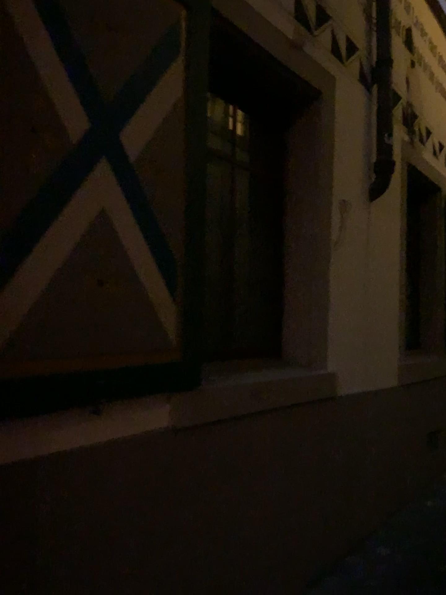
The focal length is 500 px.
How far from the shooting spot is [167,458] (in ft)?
5.67

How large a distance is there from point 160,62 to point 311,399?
1.73m

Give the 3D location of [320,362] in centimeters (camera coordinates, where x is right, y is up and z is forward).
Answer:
(54, -39, 269)

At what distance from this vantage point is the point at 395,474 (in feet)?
11.5

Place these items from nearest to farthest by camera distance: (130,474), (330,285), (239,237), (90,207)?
(90,207) < (130,474) < (239,237) < (330,285)

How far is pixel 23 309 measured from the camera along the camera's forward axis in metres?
1.29

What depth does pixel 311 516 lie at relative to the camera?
8.31ft

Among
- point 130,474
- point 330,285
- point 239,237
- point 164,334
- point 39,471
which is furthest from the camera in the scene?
point 330,285

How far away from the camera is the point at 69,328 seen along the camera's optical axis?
1.41 metres

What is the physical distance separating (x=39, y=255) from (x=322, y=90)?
6.67 feet

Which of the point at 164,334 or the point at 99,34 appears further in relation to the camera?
the point at 164,334

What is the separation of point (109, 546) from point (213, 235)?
4.51 ft

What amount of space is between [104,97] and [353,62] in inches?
82.9

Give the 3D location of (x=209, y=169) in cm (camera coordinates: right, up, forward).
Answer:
(-6, 57, 234)

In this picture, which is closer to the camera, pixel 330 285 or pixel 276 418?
pixel 276 418

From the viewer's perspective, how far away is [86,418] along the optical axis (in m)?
1.48

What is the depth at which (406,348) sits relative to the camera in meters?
4.41

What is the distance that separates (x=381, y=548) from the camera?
9.28 ft

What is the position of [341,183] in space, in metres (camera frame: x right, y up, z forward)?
(0.71, 0.64, 2.95)

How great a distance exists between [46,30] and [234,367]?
4.99 ft

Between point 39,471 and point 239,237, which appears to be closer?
point 39,471

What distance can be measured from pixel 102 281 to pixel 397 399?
108 inches

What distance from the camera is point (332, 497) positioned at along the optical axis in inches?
107
